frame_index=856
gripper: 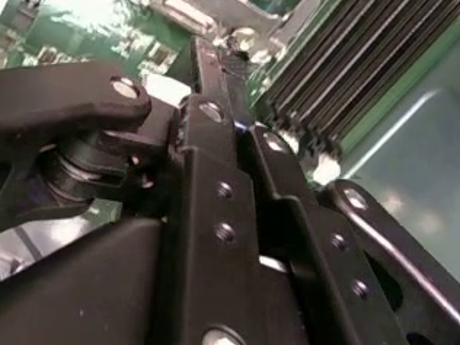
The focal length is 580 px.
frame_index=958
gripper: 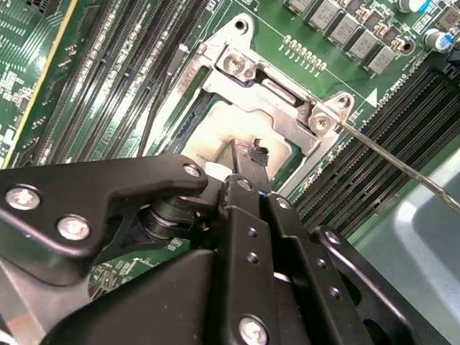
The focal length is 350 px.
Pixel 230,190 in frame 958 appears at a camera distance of 115 millimetres.
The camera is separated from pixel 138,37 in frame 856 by 201 millimetres.
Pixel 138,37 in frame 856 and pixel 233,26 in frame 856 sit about 34 millimetres from each other.
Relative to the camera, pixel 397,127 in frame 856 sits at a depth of 228 millimetres.
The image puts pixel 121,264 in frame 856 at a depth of 79 millimetres.
